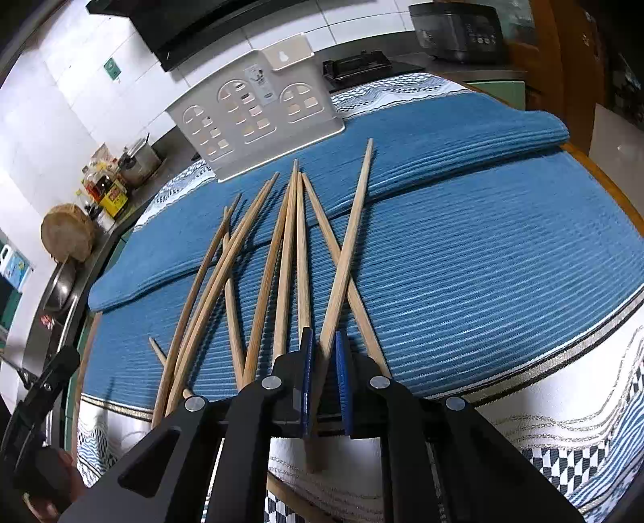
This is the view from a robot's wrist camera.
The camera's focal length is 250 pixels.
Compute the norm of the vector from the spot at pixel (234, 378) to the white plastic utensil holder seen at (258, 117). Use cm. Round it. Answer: 27 cm.
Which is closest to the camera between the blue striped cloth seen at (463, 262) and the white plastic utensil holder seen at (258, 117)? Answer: The blue striped cloth.
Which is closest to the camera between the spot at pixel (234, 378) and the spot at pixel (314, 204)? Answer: The spot at pixel (234, 378).
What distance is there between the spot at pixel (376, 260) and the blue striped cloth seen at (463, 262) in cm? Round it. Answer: 5 cm.
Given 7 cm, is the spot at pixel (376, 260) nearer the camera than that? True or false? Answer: False.
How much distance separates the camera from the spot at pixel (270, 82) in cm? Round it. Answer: 21 cm.
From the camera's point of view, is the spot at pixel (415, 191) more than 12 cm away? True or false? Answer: True.
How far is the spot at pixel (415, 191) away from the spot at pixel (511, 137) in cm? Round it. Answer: 11 cm.
